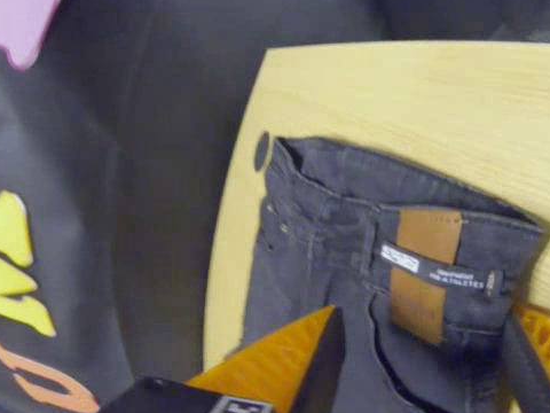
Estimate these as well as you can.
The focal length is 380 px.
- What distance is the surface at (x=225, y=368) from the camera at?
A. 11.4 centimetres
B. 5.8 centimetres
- A
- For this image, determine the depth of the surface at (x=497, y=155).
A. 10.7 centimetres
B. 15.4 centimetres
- B
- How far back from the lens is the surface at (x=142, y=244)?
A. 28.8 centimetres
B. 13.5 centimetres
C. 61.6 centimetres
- C
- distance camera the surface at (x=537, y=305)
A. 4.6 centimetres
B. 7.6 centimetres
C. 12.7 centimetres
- C
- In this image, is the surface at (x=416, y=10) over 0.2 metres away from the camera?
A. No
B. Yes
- B
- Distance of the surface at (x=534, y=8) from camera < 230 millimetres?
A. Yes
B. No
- B
